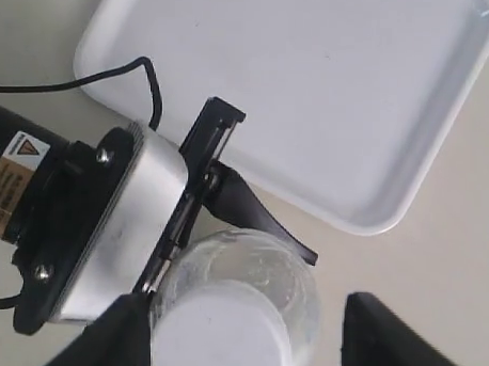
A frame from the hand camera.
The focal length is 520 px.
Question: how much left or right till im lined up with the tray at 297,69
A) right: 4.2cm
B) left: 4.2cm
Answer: A

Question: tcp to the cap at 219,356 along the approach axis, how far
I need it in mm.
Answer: 18mm

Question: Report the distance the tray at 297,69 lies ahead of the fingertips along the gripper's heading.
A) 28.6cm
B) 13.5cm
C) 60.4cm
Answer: A

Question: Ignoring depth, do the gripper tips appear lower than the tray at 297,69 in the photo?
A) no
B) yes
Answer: B

